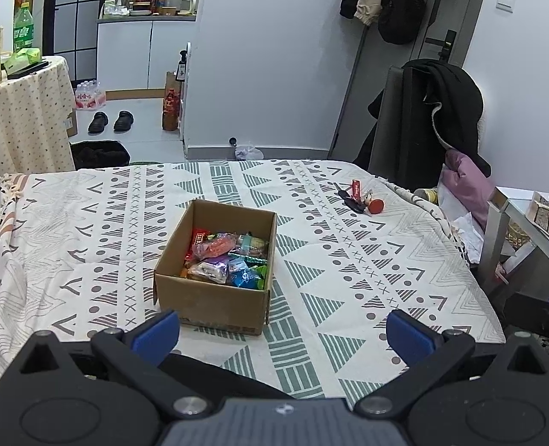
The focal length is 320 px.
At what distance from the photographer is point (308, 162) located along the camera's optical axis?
93.3 centimetres

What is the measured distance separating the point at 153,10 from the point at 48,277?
275.3 centimetres

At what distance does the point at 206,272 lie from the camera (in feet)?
1.569

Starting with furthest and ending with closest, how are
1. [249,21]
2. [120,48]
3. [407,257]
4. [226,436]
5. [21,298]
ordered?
1. [120,48]
2. [249,21]
3. [407,257]
4. [21,298]
5. [226,436]

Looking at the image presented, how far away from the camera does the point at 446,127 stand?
0.910m

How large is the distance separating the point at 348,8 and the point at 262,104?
2.443ft

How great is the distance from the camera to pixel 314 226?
697 millimetres

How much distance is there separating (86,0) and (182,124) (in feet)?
6.547

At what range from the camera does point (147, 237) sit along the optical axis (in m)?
0.586

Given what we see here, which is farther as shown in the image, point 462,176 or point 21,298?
point 462,176

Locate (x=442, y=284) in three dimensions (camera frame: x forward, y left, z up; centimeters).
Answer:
(58.9, -34.9, -12.6)

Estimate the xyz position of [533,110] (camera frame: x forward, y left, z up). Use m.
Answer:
(0.732, -0.842, 0.383)

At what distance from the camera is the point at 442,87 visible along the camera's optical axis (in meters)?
0.847

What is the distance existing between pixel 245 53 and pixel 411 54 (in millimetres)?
861

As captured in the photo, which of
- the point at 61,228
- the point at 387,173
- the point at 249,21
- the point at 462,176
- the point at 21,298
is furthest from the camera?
the point at 249,21

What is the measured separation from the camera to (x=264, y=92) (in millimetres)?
1713

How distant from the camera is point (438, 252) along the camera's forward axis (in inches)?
25.83

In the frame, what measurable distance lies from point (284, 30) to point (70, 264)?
61.56 inches

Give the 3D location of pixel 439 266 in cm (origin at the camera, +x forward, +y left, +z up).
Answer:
(62.9, -36.2, -9.3)

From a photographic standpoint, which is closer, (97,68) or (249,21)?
(249,21)

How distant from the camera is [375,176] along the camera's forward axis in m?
0.987

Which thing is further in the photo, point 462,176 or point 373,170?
point 373,170

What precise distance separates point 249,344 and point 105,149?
1219 millimetres
